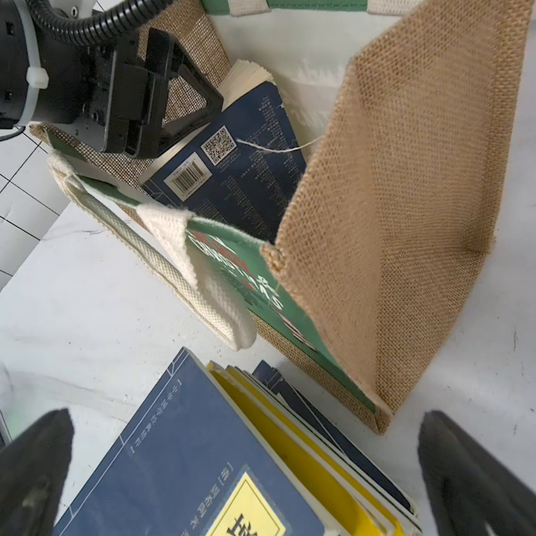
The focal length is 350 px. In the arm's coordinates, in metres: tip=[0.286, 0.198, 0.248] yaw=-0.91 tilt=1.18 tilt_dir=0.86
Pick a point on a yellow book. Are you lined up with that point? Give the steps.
Yellow book: pixel (337, 495)
Spot straight below the gripper: (353, 480)
Gap right in the image ≈ -0.007 m
Gap up in the image ≈ -0.006 m
Image right, in the arm's axes = (cos(yaw), sin(yaw)) = (cos(-0.91), sin(-0.91)) = (0.614, -0.790)
Image up, in the arm's axes = (-sin(yaw), cos(yaw)) = (0.790, 0.614)
Move = gap right × image right + gap up × image up = -0.007 × (0.614, -0.790) + (-0.006) × (0.790, 0.614) = (-0.009, 0.002) m
New position = tip + move = (0.286, 0.198) + (-0.009, 0.002) = (0.277, 0.200) m
Distance to move = √((-0.009)² + 0.002²) = 0.009 m
Lined up (within 0.02 m)? 0.009 < 0.02, so yes
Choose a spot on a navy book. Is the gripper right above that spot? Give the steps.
Navy book: pixel (189, 481)
Spot straight below the gripper: (353, 480)
Gap right in the image ≈ -0.080 m
Gap up in the image ≈ -0.001 m
Image right, in the arm's axes = (cos(yaw), sin(yaw)) = (cos(-0.91), sin(-0.91)) = (0.614, -0.790)
Image up, in the arm's axes = (-sin(yaw), cos(yaw)) = (0.790, 0.614)
Move = gap right × image right + gap up × image up = -0.080 × (0.614, -0.790) + (-0.001) × (0.790, 0.614) = (-0.050, 0.063) m
New position = tip + move = (0.286, 0.198) + (-0.050, 0.063) = (0.236, 0.261) m
Distance to move = √((-0.050)² + 0.063²) = 0.080 m
Lined up (within 0.02 m)? 0.080 ≥ 0.02, so no
